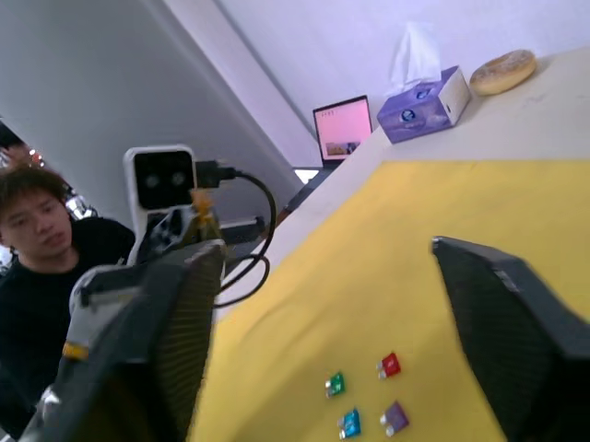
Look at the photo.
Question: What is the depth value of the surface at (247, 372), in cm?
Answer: around 40 cm

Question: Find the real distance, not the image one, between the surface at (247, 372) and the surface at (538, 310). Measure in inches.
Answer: around 15 in

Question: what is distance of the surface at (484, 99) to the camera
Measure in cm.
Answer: around 58 cm

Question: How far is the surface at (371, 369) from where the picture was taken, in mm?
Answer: around 304 mm

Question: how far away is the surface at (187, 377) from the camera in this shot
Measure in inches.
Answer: around 3 in

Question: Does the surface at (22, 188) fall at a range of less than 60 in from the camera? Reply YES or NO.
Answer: YES

